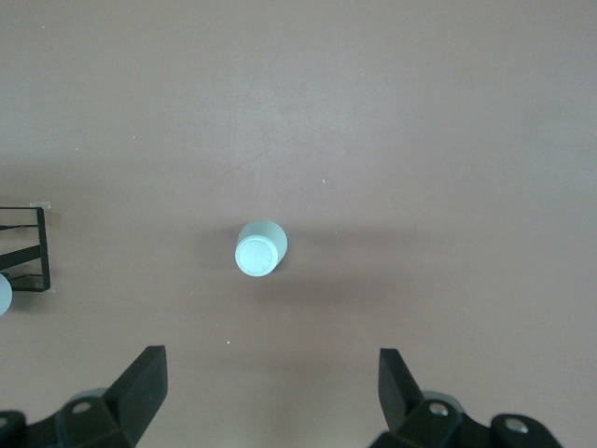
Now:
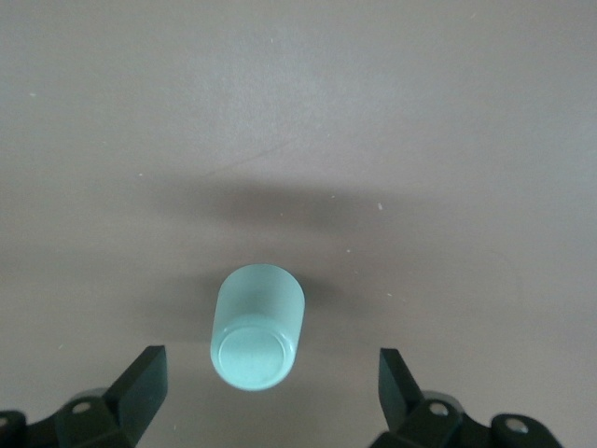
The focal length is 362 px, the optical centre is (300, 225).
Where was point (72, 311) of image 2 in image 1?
[156, 255]
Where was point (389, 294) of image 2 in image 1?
[336, 231]
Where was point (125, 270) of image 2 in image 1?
[185, 229]
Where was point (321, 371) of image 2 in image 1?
[301, 282]
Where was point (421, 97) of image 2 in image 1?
[338, 118]
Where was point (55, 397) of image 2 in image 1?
[148, 309]
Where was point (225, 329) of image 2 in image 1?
[242, 241]
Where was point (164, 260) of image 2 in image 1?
[206, 221]
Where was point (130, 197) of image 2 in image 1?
[186, 187]
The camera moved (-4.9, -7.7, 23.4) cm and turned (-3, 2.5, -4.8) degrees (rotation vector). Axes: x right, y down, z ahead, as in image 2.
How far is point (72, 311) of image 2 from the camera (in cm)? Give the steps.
Match in image 1: (156, 255)
Lens distortion: small
Without the rotation = (156, 255) rotated by (3, -2.5, 4.8) degrees = (136, 223)
Disparity in y = 223 - 311 = -88 px
Pixels from centre = 223 - 225 = -2 px
Depth = (focal length · move down - pixels from centre · move ahead) / disparity = (362 · (-7.7) - (-2) · 23.4) / (-88) = (-2787.4 - (-46.8)) / (-88) = -2740.6 / (-88) = 31.1 cm
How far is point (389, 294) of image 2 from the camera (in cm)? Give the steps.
Match in image 1: (336, 231)
Lens distortion: small
Without the rotation = (336, 231) rotated by (3, -2.5, 4.8) degrees = (320, 214)
Disparity in y = 214 - 294 = -80 px
Pixels from centre = 214 - 225 = -11 px
Depth = (focal length · move down - pixels from centre · move ahead) / disparity = (362 · (-7.7) - (-11) · 23.4) / (-80) = (-2787.4 - (-257.4)) / (-80) = -2530 / (-80) = 31.6 cm
